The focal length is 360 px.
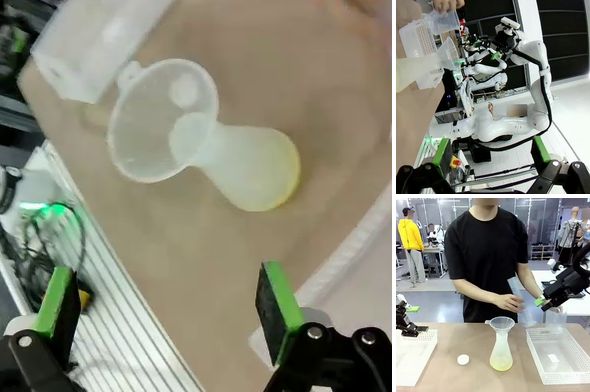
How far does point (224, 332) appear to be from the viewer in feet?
1.48

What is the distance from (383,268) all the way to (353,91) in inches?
8.17

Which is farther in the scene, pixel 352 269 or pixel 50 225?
pixel 50 225

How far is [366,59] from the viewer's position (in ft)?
1.28

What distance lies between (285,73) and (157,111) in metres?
0.22

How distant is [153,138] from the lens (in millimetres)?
317

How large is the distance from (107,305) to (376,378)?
73.3 cm

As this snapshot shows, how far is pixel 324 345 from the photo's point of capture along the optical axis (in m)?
0.09

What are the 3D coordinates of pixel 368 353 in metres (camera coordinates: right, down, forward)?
(0.049, 0.043, 0.087)

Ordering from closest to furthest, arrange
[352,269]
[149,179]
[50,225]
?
[149,179], [352,269], [50,225]

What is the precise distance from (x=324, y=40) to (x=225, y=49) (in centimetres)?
14.8

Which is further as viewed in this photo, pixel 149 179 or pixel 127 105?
pixel 127 105

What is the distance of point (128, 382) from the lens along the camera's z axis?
68.9 centimetres

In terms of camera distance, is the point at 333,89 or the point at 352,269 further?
the point at 333,89

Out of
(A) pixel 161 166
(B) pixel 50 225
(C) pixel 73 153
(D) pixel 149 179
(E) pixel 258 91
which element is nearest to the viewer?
(D) pixel 149 179

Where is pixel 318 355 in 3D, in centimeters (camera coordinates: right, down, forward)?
(3.4, 4.3, 9.0)

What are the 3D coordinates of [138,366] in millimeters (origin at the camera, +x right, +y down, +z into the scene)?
(-111, 350, 681)

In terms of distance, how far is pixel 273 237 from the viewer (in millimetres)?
434

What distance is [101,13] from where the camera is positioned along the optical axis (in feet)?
2.21

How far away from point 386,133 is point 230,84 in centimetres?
22.4

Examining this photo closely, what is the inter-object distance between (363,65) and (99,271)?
65.4 cm

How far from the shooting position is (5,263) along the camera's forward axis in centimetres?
90.8

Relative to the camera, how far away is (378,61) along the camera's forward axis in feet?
1.26
